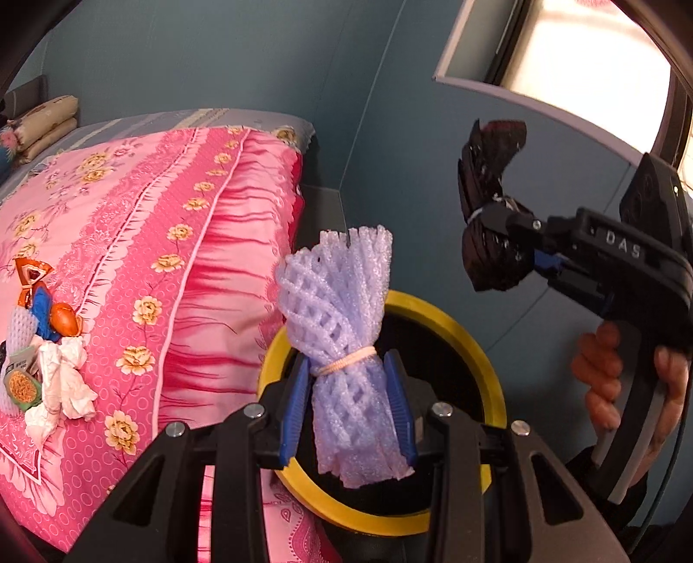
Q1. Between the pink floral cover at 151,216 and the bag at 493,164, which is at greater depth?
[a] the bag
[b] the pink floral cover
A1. b

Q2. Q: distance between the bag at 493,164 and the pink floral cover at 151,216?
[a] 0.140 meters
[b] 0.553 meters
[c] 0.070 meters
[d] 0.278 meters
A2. b

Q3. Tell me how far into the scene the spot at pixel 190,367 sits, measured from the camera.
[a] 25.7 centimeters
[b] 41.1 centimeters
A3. a

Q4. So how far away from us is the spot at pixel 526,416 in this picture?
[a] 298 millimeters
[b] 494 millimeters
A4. a

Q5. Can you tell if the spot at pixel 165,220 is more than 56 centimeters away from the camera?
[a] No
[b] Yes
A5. a

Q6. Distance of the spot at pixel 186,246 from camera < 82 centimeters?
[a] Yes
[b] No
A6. a

